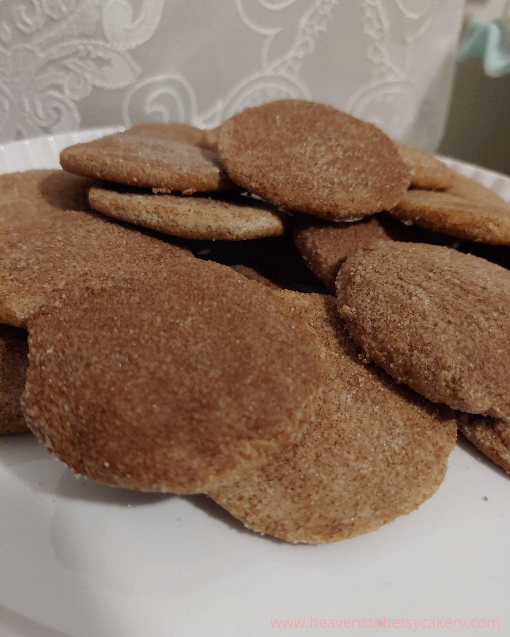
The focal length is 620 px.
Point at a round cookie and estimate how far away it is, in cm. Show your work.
Pixel: (169, 378)
Opposite edges: (26, 386), (322, 370)
Size in the image = √((322 − 26)² + (386 − 370)²) = 296 px
Actual size ≈ 7.2 cm
Distance from the camera = focal length × actual size ÷ size in the image = 620 × 7.2 ÷ 296 = 15.1 cm
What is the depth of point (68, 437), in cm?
14.7
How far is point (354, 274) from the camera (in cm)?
19.1
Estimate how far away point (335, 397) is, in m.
0.174
